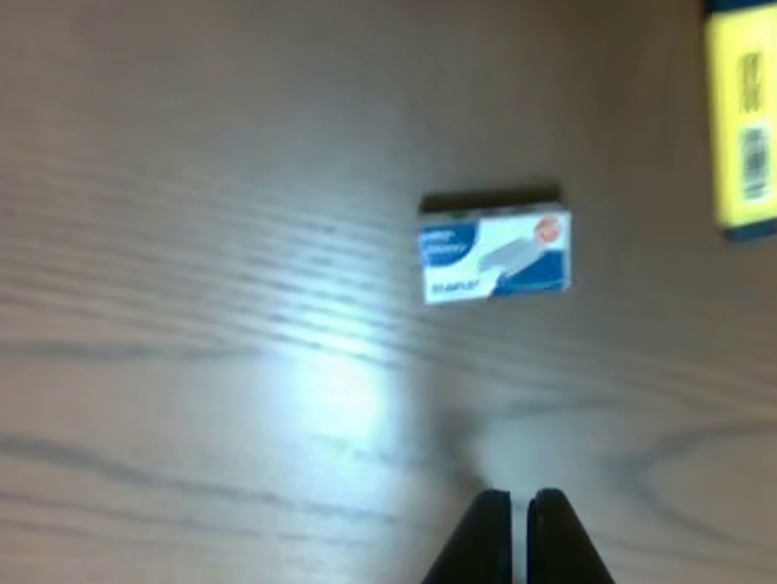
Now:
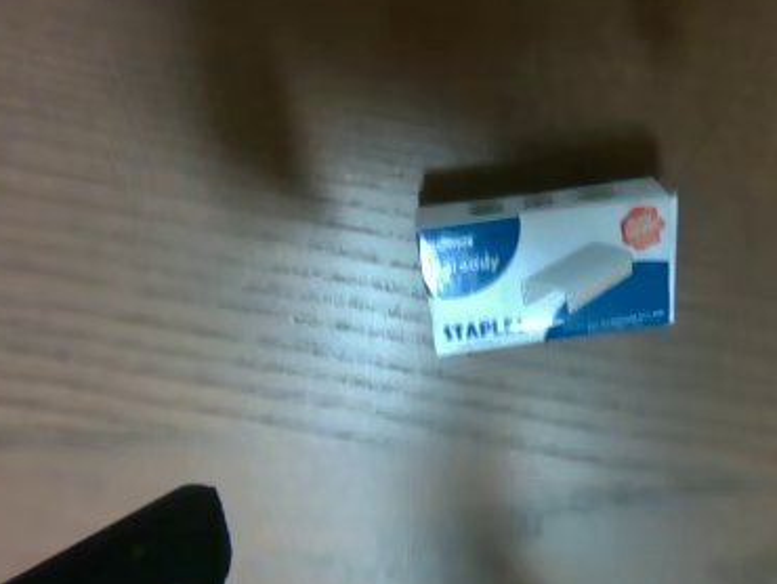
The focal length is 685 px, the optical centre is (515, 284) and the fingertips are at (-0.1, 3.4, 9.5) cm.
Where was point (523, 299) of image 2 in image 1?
[478, 270]
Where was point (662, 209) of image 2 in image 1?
[561, 219]
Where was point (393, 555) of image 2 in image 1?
[386, 442]
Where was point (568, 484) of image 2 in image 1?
[501, 396]
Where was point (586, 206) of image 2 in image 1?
[517, 216]
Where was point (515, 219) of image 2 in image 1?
[476, 222]
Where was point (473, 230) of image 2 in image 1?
[451, 228]
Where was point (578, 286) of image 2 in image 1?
[511, 263]
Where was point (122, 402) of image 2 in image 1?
[227, 330]
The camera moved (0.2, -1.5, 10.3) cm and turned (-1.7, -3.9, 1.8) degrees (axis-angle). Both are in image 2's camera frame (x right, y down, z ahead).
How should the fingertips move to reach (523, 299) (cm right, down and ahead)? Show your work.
Match in image 1: (478, 270)
Lens distortion: small
Without the rotation = (478, 270) rotated by (1.7, 3.9, -1.8) degrees = (524, 250)
Shift in y = 250 - 299 = -49 px
Pixels from centre = 250 - 284 = -34 px
Depth = (focal length · move down - pixels from centre · move ahead) / shift = (685 · (-1.5) - (-34) · 10.3) / (-49) = (-1027.5 - (-350.2)) / (-49) = -677.3 / (-49) = 13.8 cm
Right of the camera = (x - centre x) · depth / focal length = (523 - 515) · 13.8 / 685 = 0.2 cm
Down from the camera = (y - centre y) · depth / focal length = (299 - 284) · 13.8 / 685 = 0.3 cm
Offset = (right, down, depth) - fingertips = (0.2, 0.3, 13.8) - (-0.1, 3.4, 9.5) = (0.3, -3.1, 4.3) cm
Between the fingers? no
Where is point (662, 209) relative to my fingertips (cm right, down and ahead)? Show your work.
Match in image 1: (561, 219)
Lens distortion: small
Without the rotation = (561, 219) rotated by (1.7, 3.9, -1.8) degrees = (606, 196)
Shift in x = 606 - 662 = -56 px
Pixels from centre = 606 - 515 = 91 px
Depth = (focal length · move right - pixels from centre · move ahead) / shift = (685 · 0.2 - 91 · 10.3) / (-56) = (137 - 937.3) / (-56) = -800.3 / (-56) = 14.3 cm
Right of the camera = (x - centre x) · depth / focal length = (662 - 515) · 14.3 / 685 = 3.1 cm
Down from the camera = (y - centre y) · depth / focal length = (209 - 284) · 14.3 / 685 = -1.6 cm
Offset = (right, down, depth) - fingertips = (3.1, -1.6, 14.3) - (-0.1, 3.4, 9.5) = (3.2, -5.0, 4.8) cm
Between the fingers? no
